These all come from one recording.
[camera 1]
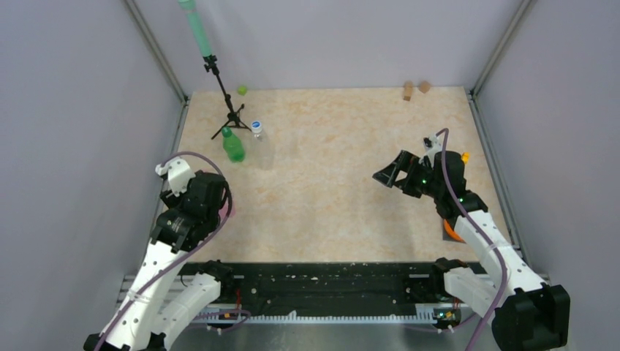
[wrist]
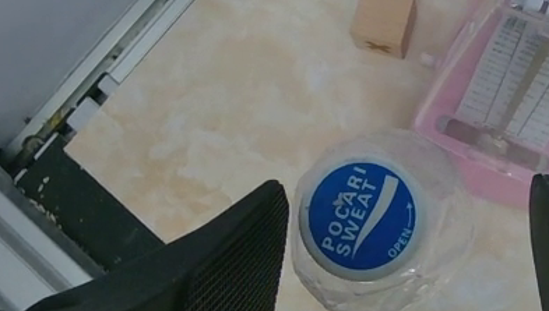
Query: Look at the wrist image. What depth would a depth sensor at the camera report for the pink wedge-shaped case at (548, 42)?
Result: ~6.2 inches
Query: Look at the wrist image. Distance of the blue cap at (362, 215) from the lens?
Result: ~5.4 inches
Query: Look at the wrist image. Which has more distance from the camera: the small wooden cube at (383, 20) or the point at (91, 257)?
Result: the point at (91, 257)
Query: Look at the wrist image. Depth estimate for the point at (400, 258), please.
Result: ~5.3 inches
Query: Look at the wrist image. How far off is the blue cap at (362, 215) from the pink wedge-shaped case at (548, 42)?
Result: ~3.0 inches
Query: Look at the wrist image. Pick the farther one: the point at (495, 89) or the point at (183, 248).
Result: the point at (495, 89)
